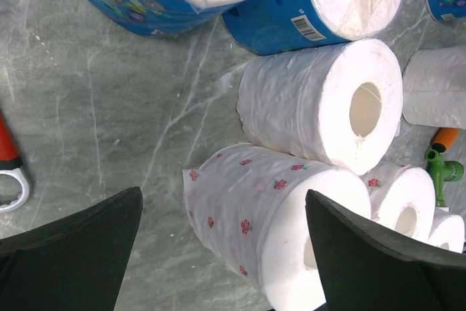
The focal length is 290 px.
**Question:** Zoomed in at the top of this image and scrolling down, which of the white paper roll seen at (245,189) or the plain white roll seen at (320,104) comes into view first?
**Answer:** the plain white roll

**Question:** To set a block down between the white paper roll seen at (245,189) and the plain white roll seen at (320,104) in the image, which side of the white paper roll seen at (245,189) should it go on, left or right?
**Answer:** right

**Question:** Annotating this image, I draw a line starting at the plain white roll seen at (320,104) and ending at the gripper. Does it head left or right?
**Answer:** left

